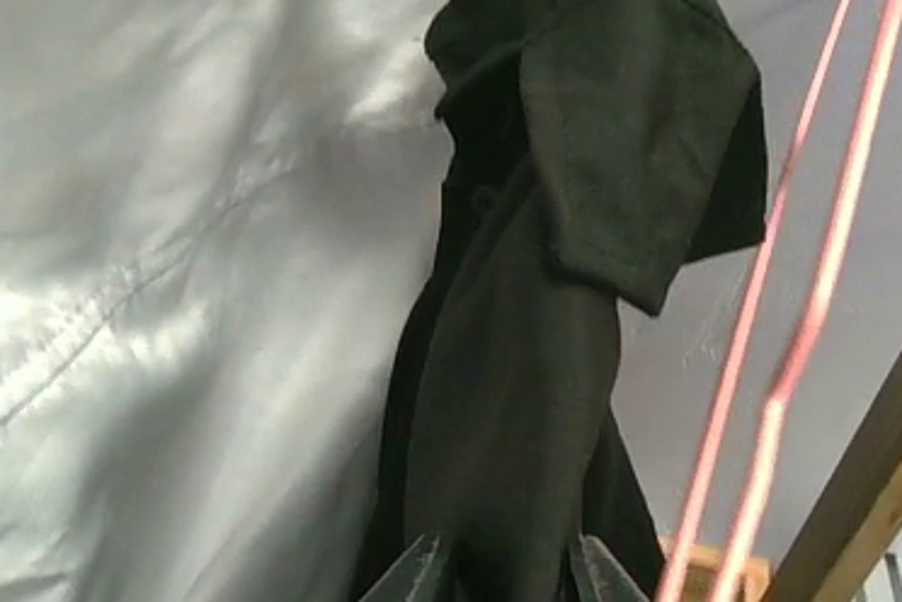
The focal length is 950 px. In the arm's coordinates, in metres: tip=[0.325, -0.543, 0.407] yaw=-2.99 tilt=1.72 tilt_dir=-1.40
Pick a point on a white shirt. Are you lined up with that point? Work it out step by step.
White shirt: pixel (98, 144)
Spot straight below the gripper: (503, 549)
Error right in the picture ≈ -0.108 m
Error up in the picture ≈ 0.137 m
Picture right, in the arm's axes = (cos(yaw), sin(yaw)) = (cos(-2.99), sin(-2.99)) = (-0.989, -0.151)
Picture up, in the arm's axes = (-sin(yaw), cos(yaw)) = (0.151, -0.989)
Move = error right × picture right + error up × picture up = -0.108 × (-0.989, -0.151) + 0.137 × (0.151, -0.989) = (0.127, -0.119) m
Target = tip + move = (0.325, -0.543) + (0.127, -0.119) = (0.452, -0.662) m
Length of the move = √(0.127² + (-0.119)²) = 0.174 m
Lined up (within 0.02 m)? 0.174 ≥ 0.02, so no
